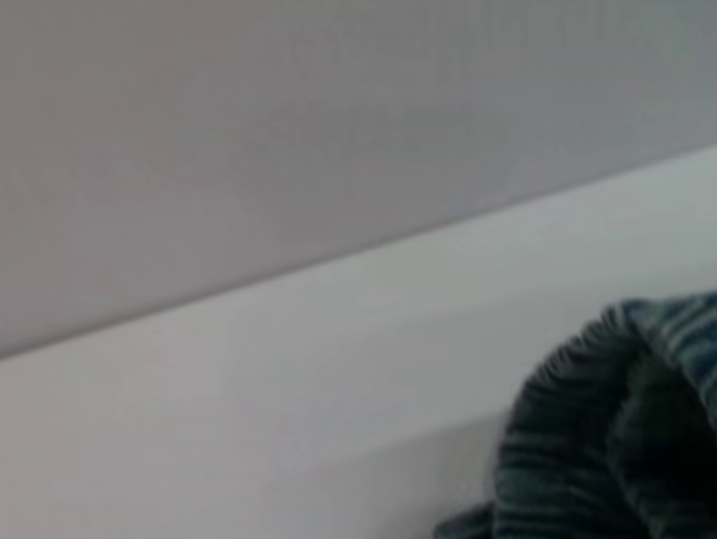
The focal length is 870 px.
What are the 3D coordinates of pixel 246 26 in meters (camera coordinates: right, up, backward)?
(-0.033, 0.072, -0.261)

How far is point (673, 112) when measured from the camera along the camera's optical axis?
33.4 centimetres

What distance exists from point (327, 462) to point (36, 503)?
10.2cm

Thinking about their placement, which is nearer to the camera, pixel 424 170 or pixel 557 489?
pixel 557 489

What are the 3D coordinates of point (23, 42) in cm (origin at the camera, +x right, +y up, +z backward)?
(-9.5, 6.4, -24.8)

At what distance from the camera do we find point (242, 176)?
0.300m

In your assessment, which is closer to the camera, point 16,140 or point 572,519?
point 572,519

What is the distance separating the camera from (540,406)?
0.732 feet

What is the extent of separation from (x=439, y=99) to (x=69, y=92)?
0.120 m

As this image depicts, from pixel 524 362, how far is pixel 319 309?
0.265ft

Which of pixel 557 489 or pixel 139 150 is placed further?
pixel 139 150

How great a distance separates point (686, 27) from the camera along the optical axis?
0.306m

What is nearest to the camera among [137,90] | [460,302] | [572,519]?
[572,519]

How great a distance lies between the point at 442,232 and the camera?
349mm

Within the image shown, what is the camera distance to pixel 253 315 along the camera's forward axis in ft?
1.108

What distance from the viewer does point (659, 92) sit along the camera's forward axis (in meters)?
0.324

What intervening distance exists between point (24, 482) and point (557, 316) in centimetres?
19.7

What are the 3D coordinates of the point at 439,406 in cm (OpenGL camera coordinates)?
(2.8, -4.7, -29.7)

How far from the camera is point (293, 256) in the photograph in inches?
13.19

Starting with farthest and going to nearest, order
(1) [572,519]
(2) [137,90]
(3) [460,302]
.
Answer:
(3) [460,302] > (2) [137,90] > (1) [572,519]

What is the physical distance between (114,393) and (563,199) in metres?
0.190

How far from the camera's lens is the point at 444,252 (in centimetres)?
34.2

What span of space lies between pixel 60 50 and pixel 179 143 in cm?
4.7
